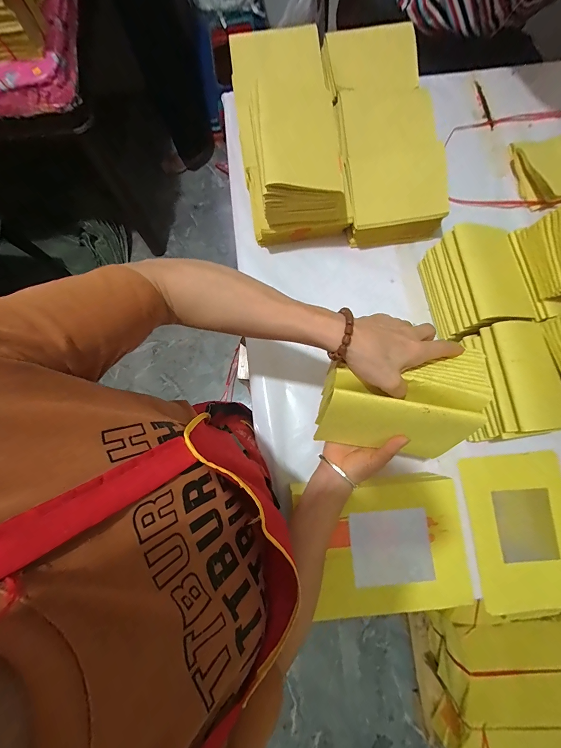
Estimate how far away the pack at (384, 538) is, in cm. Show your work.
Endpoints: (320, 591), (473, 591)
Physical span ≈ 20.4 cm
Apparent span = 473 − 320 = 153 px
Focal length ≈ 300 px
Depth = focal length × physical span / apparent span = 300 × 20.4 / 153 = 40.0 cm
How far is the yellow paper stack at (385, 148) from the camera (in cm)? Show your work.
Endpoints: (374, 26), (406, 242)
Physical span ≈ 38.1 cm
Apparent span = √((406 − 374)² + (242 − 26)²) = 218 px
Depth = focal length × physical span / apparent span = 300 × 38.1 / 218 = 52.4 cm
